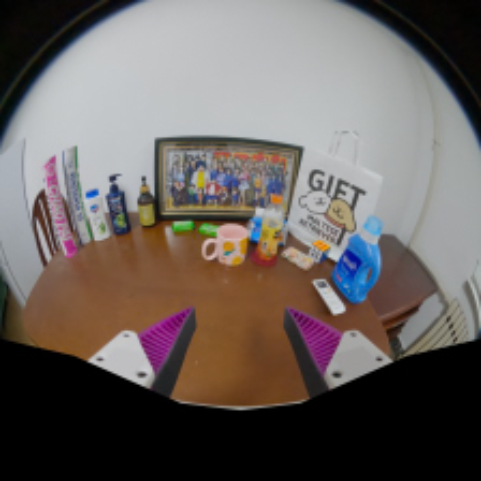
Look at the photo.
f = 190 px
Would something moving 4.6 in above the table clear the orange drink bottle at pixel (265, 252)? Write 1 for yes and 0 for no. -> 0
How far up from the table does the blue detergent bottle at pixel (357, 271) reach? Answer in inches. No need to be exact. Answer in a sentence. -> In this pose, the height of the blue detergent bottle at pixel (357, 271) is 9 in.
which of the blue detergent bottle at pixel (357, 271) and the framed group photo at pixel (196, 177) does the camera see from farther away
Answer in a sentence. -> Between the blue detergent bottle at pixel (357, 271) and the framed group photo at pixel (196, 177), the more distant from the lens is the framed group photo.
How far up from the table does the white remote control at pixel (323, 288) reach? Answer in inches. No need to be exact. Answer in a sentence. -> As it sits, the white remote control at pixel (323, 288) is 1 in tall.
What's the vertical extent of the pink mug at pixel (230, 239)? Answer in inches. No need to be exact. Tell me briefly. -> The pink mug at pixel (230, 239) stands 4 in high.
